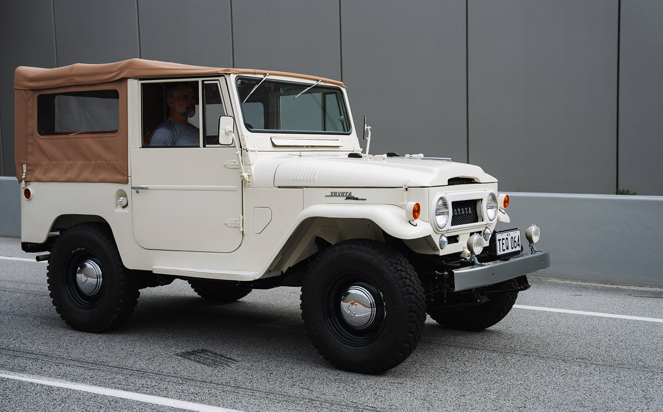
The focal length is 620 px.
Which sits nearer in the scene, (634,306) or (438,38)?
(634,306)

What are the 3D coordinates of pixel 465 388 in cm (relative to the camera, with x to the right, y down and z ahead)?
(92, 124, 423)

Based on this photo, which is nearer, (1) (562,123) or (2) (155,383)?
(2) (155,383)

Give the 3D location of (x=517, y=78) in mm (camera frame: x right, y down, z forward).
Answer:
(3025, -2072, 10078)

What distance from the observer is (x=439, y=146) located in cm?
1079

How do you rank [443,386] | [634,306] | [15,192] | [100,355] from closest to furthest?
[443,386] < [100,355] < [634,306] < [15,192]

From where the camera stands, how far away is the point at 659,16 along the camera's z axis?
29.9 ft

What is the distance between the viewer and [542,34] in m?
9.82

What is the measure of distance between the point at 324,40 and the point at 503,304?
24.9 ft

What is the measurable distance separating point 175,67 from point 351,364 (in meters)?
2.82

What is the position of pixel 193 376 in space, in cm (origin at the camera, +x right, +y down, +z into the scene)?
(-101, 125, 455)

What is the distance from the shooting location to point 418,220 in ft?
14.3

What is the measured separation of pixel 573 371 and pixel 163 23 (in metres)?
11.7

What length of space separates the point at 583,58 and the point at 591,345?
231 inches

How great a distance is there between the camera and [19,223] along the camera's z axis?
11.8m

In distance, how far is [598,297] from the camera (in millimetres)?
6914

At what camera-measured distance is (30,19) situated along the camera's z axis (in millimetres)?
15578

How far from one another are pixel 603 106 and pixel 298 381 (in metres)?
7.29

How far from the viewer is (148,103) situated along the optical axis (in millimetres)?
5438

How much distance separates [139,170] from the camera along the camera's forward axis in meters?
5.41

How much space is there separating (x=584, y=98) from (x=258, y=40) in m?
6.28

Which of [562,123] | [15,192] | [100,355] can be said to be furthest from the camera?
[15,192]
